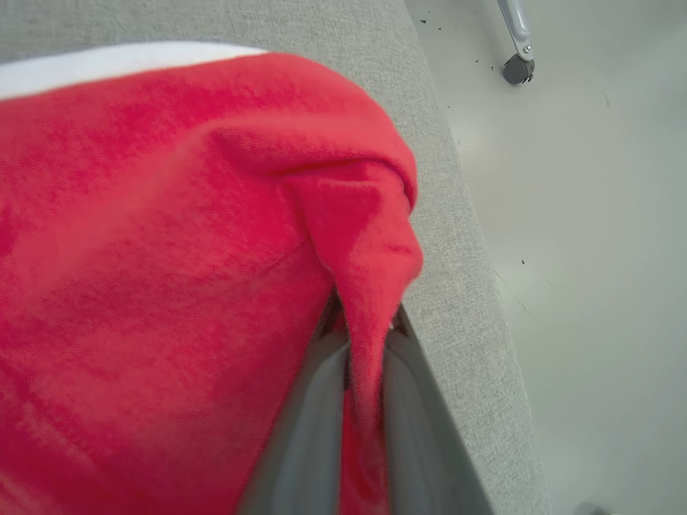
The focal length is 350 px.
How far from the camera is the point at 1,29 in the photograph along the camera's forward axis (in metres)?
0.13

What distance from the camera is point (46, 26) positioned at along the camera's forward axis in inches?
5.26

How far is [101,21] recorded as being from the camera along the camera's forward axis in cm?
14.0

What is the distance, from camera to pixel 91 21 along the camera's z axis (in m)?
0.14

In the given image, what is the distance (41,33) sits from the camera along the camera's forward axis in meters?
0.13
